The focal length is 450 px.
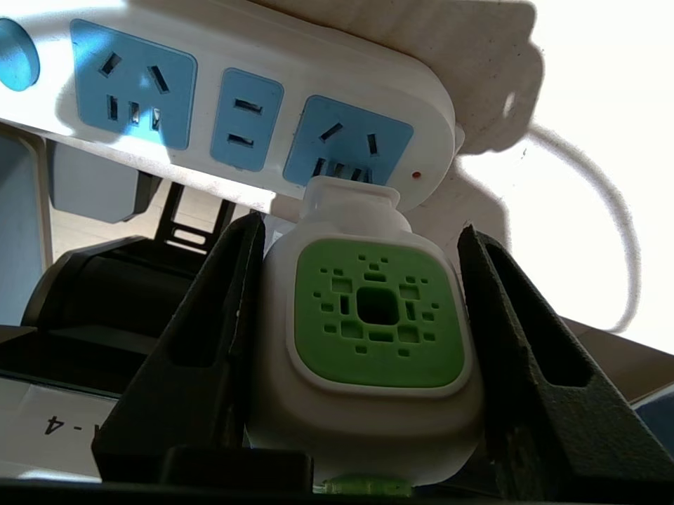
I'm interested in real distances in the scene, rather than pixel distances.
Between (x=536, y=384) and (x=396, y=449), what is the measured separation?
0.083 ft

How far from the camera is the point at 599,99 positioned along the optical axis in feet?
0.552

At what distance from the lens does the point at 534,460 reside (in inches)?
2.72

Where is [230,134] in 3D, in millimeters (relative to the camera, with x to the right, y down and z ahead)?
(-37, -41, 156)

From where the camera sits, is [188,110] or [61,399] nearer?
[188,110]

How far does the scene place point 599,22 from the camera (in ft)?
0.491

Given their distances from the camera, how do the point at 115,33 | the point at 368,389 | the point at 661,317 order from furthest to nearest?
the point at 661,317 → the point at 115,33 → the point at 368,389

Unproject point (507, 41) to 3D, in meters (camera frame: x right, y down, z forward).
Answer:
(0.057, -0.072, 0.155)

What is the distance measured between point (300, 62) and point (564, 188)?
0.127 m

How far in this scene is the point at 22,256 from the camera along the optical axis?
1.136 meters

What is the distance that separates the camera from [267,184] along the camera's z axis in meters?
0.170

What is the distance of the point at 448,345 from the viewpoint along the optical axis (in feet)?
0.285

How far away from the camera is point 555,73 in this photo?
16.2 cm

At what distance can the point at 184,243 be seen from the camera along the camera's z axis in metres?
0.707

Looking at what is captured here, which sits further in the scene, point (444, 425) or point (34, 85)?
point (34, 85)

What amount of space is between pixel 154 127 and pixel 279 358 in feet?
0.368

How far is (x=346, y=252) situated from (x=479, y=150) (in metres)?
0.116

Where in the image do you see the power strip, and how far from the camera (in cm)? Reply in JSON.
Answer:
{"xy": [209, 85], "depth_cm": 14.3}
